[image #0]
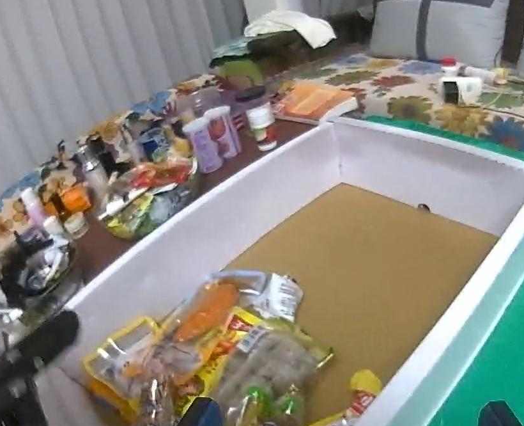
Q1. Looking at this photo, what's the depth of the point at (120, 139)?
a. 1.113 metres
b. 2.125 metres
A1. a.

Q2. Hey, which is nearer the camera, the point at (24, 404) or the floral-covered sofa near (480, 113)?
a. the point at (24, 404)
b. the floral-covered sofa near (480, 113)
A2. a.

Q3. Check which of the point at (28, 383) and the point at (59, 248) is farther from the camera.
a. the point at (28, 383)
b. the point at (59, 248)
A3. b.

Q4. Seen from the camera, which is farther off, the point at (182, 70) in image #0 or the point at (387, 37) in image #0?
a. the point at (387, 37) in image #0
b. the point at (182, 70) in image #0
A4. b.

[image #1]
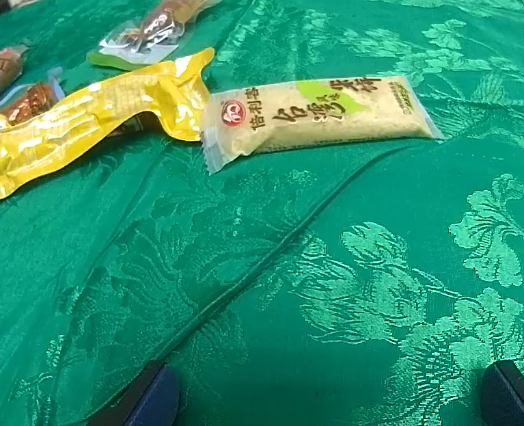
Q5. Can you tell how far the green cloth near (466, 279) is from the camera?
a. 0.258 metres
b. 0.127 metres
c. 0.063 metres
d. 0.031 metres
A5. b.

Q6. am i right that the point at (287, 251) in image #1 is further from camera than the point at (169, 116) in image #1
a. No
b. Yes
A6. a.

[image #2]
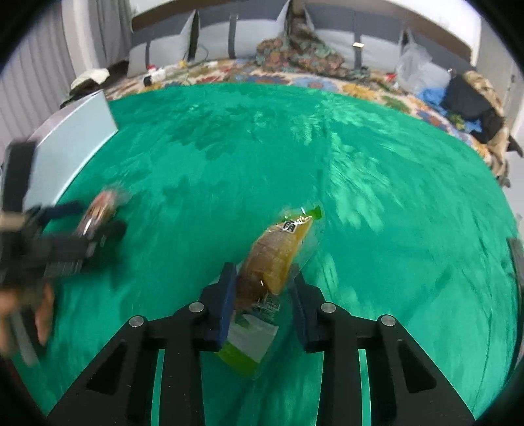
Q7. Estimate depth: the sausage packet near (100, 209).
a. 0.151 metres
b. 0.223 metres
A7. a.

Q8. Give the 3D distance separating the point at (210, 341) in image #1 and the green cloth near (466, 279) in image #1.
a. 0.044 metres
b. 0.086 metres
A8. b.

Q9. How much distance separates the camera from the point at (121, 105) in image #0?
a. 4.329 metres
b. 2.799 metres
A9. b.

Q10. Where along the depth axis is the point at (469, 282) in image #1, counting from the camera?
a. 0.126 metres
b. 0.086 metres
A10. a.

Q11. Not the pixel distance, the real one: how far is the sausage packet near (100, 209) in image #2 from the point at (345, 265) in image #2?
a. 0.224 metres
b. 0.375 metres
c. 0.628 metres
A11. a.

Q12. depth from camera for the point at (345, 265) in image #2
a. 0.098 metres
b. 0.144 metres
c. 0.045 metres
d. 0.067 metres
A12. b.

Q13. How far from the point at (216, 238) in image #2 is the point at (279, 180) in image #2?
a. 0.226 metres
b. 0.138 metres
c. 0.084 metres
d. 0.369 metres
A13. c.

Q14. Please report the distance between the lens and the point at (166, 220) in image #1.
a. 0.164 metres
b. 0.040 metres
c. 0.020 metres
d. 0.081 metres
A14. a.

